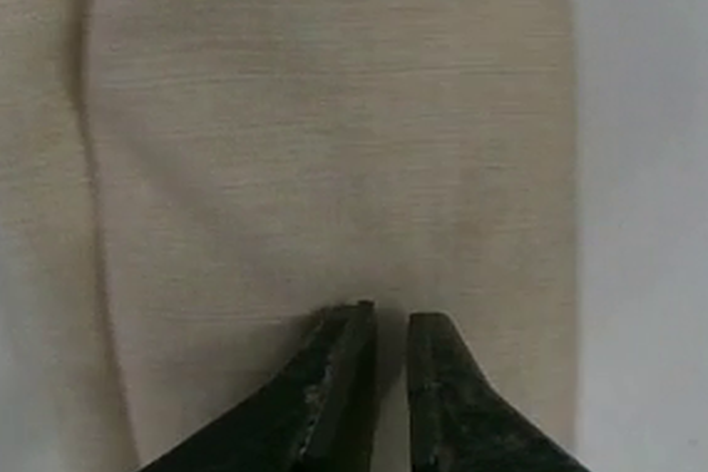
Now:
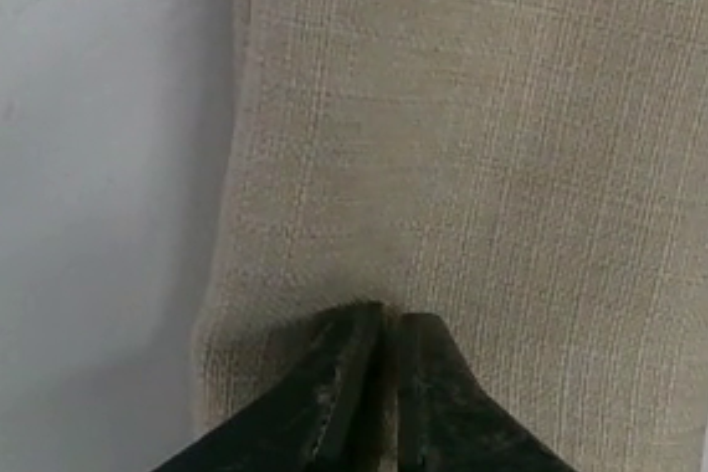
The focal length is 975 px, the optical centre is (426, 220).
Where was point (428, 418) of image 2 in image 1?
on the gripper
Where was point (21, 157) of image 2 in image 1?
out of view
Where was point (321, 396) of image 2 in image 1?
on the gripper
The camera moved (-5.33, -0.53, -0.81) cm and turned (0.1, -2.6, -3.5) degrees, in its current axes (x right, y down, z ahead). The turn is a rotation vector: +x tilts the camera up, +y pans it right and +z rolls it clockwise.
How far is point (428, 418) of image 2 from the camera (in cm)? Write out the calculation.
Match in image 1: it moves with the camera, so can't triangulate
Estimated depth ≈ 9.7 cm
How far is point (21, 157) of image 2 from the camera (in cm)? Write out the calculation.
Match in image 1: out of view, so can't triangulate
Estimated depth ≈ 13.1 cm
